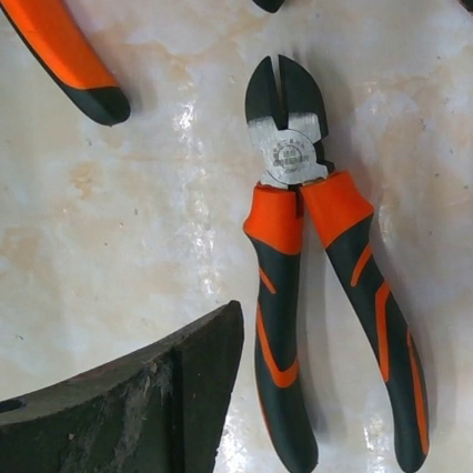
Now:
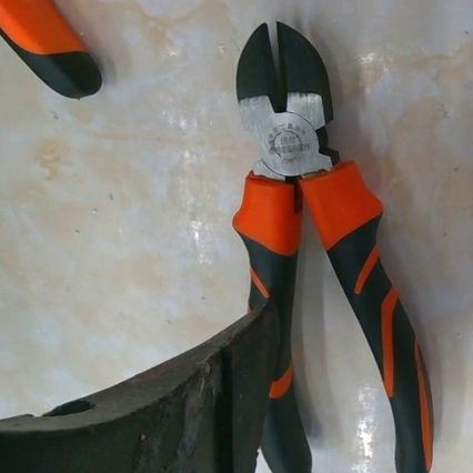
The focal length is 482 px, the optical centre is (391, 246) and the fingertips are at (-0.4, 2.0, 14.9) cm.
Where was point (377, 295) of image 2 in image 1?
[371, 287]
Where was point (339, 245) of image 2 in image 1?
[335, 243]
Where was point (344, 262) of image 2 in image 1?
[341, 258]
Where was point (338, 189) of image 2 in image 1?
[333, 192]
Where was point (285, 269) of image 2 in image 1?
[290, 267]
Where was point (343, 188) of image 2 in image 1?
[338, 191]
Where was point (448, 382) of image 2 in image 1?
[440, 372]
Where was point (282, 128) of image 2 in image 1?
[285, 143]
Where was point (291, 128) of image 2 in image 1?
[292, 142]
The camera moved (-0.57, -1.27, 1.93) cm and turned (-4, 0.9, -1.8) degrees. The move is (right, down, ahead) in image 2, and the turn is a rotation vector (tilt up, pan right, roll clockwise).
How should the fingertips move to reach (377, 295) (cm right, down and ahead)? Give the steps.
Same point in image 1: (371, 287)
Lens distortion: small
With the camera's turn undone = (371, 287) rotated by (4, -0.9, 1.8) degrees = (363, 253)
Disparity in y = 253 − 295 = -42 px
Pixels from centre = 253 − 246 = 7 px
Depth = (focal length × move down − pixels from centre × move ahead) ÷ disparity = (482 × (-1.27) − 7 × 1.93) ÷ (-42) = (-612.14 − 13.51) ÷ (-42) = -625.65 ÷ (-42) = 14.9 cm
Right of the camera = (x − centre x) × depth ÷ focal length = (377 − 391) × 14.9 ÷ 482 = -0.4 cm
Down from the camera = (y − centre y) × depth ÷ focal length = (295 − 246) × 14.9 ÷ 482 = 1.5 cm
From the fingertips = (right, down, depth) − fingertips = (-0.4, 1.5, 14.9) − (-0.4, 2.0, 14.9) = (0.0, -0.5, 0.0) cm
Is that point where the fingertips would close? yes
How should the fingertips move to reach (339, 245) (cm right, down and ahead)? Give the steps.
Same point in image 1: (335, 243)
Lens distortion: small
With the camera's turn undone = (335, 243) rotated by (4, -0.9, 1.8) degrees = (328, 207)
Disparity in y = 207 − 245 = -38 px
Pixels from centre = 207 − 246 = -39 px
Depth = (focal length × move down − pixels from centre × move ahead) ÷ disparity = (482 × (-1.27) − (-39) × 1.93) ÷ (-38) = (-612.14 − (-75.27)) ÷ (-38) = -536.87 ÷ (-38) = 14.1 cm
Right of the camera = (x − centre x) × depth ÷ focal length = (339 − 391) × 14.1 ÷ 482 = -1.5 cm
Down from the camera = (y − centre y) × depth ÷ focal length = (245 − 246) × 14.1 ÷ 482 = 0.0 cm
From the fingertips = (right, down, depth) − fingertips = (-1.5, 0.0, 14.1) − (-0.4, 2.0, 14.9) = (-1.1, -2.0, -0.8) cm
Is that point where the fingertips would close? no
